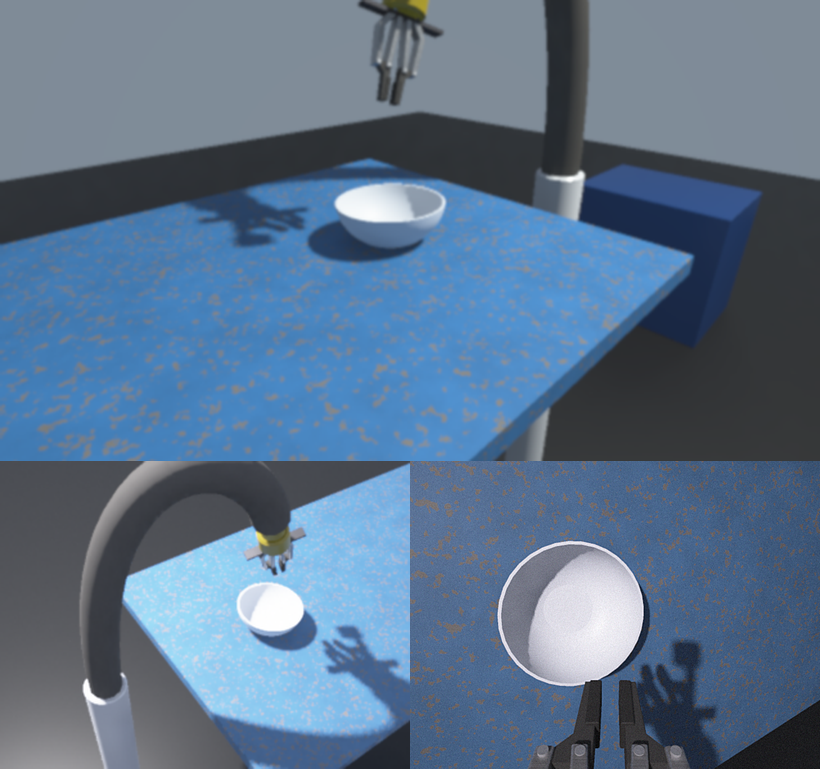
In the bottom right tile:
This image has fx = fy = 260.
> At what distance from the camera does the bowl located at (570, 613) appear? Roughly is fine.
around 0.32 metres
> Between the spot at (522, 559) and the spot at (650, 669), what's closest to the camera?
the spot at (522, 559)
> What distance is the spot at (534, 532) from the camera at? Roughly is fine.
around 0.29 metres
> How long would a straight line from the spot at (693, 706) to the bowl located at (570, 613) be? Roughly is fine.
around 0.26 metres
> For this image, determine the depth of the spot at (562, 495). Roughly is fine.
around 0.30 metres
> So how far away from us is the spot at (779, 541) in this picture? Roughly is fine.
around 0.42 metres
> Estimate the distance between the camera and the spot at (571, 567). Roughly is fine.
around 0.30 metres
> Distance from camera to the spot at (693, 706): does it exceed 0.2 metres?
yes
